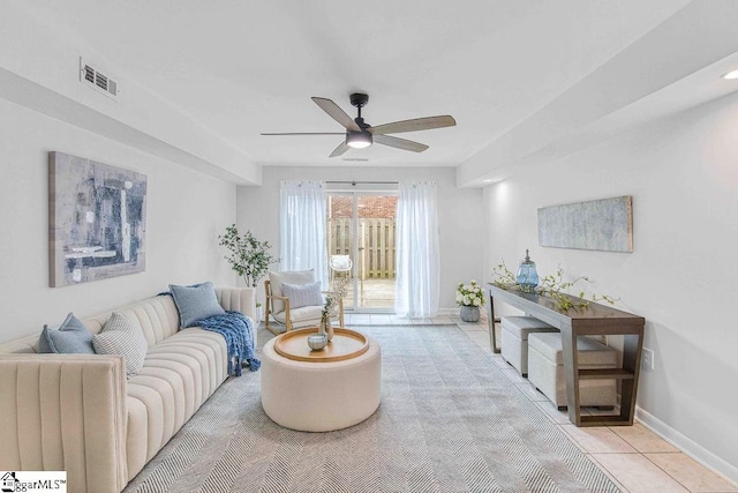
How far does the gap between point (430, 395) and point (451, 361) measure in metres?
0.88

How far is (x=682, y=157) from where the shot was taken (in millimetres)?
2381

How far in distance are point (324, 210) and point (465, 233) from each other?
91.2 inches

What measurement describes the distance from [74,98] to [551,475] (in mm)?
3537

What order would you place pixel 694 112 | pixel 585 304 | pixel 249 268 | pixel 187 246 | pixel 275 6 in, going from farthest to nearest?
pixel 249 268 → pixel 187 246 → pixel 585 304 → pixel 694 112 → pixel 275 6

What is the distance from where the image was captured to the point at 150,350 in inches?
114

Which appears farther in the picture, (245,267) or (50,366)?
(245,267)

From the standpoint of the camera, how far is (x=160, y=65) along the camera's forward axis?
243 cm

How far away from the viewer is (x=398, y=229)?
19.6 ft

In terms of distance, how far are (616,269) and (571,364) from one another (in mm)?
881

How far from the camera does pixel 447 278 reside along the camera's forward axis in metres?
6.11

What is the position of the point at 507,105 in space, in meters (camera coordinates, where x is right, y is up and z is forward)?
(1.20, 1.21, 3.20)

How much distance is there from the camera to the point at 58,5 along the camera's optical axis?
1.79m

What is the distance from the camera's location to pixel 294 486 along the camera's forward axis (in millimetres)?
2066

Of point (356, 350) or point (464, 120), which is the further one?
point (464, 120)

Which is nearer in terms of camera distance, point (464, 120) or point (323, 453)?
point (323, 453)

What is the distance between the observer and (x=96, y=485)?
1.89 meters

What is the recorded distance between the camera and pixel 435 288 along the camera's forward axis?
6.01 meters

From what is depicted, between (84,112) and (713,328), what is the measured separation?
4075 millimetres

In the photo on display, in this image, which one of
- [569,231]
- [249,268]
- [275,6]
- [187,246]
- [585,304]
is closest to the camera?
[275,6]

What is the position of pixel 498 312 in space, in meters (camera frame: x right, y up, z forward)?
(1.96, -0.99, 5.60)

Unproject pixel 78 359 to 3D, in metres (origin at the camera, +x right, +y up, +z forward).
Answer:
(-1.47, -0.57, 1.88)

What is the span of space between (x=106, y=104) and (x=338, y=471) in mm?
2727
